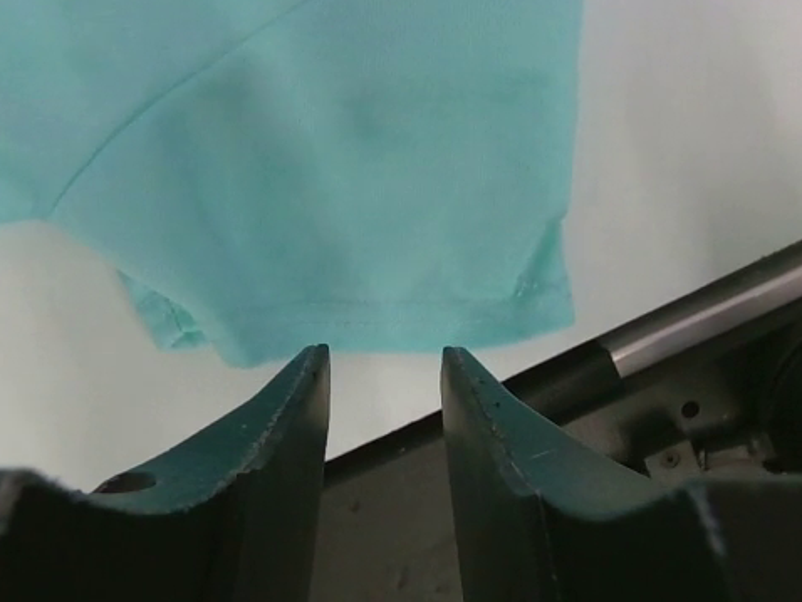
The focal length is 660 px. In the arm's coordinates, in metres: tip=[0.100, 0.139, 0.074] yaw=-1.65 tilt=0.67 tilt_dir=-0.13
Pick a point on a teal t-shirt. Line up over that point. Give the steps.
Teal t-shirt: at (292, 98)
Spot straight below the gripper: (381, 299)
Gap right in the picture ≈ -0.026 m
Gap up in the picture ≈ 0.063 m
Picture right, in the arm's axes = (cos(yaw), sin(yaw)) = (cos(-1.65), sin(-1.65)) = (-0.079, -0.997)
Picture up, in the arm's axes = (-sin(yaw), cos(yaw)) = (0.997, -0.079)
Move = gap right × picture right + gap up × picture up = -0.026 × (-0.079, -0.997) + 0.063 × (0.997, -0.079) = (0.065, 0.021) m
Goal = tip + move = (0.100, 0.139) + (0.065, 0.021) = (0.165, 0.160) m
Length of the move = √(0.065² + 0.021²) = 0.068 m
Lined up before the move (within 0.02 m)? 0.068 ≥ 0.02, so no
